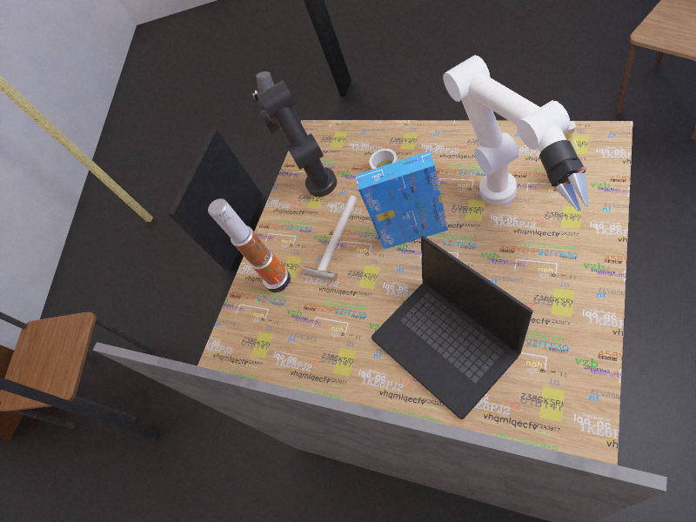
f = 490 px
depth reading for the can seen at column 253, row 249 = 1.4 m.
the box seen at column 404, row 200 depth from viewpoint = 1.3 m.
nearer the camera, the laptop seen at column 455, row 331 or point column 237, row 253 = The laptop seen at column 455, row 331.
camera range to point column 432, row 289 = 1.4 m.
